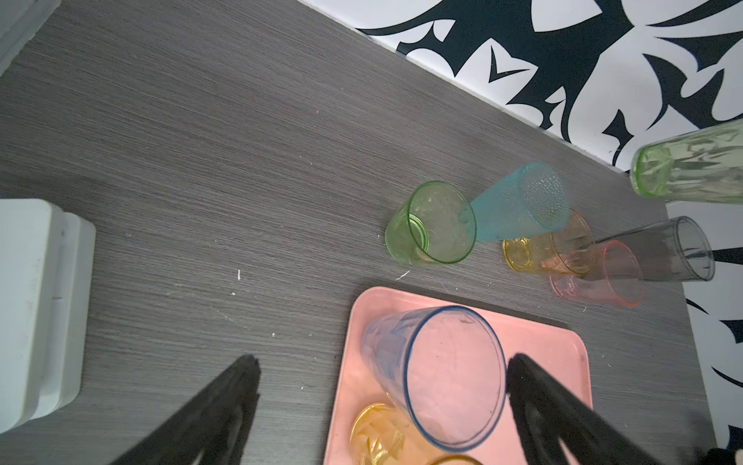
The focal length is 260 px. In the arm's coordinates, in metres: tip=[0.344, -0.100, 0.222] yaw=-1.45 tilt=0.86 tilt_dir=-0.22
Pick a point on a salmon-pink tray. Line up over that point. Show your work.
Salmon-pink tray: at (555, 347)
Spot straight below the gripper: (307, 337)
Gap right in the picture ≈ 0.371 m
Gap up in the picture ≈ -0.023 m
Picture right, in the arm's axes = (cos(yaw), sin(yaw)) = (cos(-1.45), sin(-1.45)) = (0.121, -0.993)
Picture up, in the arm's axes = (-sin(yaw), cos(yaw)) = (0.993, 0.121)
Move = gap right · picture right + gap up · picture up = 0.371 · (0.121, -0.993) + (-0.023) · (0.993, 0.121) = (0.022, -0.371) m
Goal = tip + move = (0.344, -0.100) + (0.022, -0.371) = (0.366, -0.471) m
Length of the move = √(0.022² + (-0.371)²) = 0.372 m
Lined up already (within 0.02 m)? 0.372 ≥ 0.02, so no
